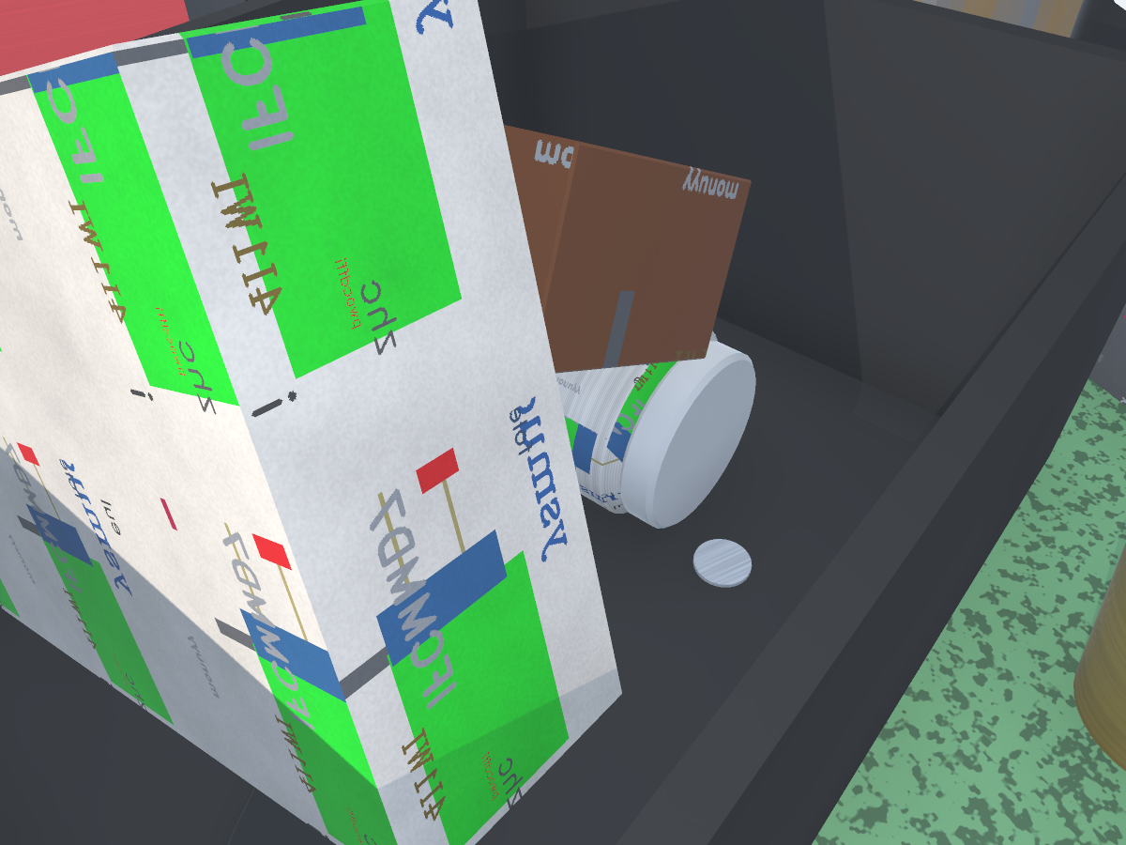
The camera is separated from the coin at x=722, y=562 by 36.8 cm.
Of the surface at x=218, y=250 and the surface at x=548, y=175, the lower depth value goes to the surface at x=218, y=250.
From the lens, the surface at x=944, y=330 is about 40.6 cm away.
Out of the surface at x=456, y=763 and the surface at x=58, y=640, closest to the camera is the surface at x=456, y=763.
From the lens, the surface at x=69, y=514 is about 21.3 cm away.
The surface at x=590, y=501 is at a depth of 39.4 cm.
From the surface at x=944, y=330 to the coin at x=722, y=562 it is 14.3 cm.
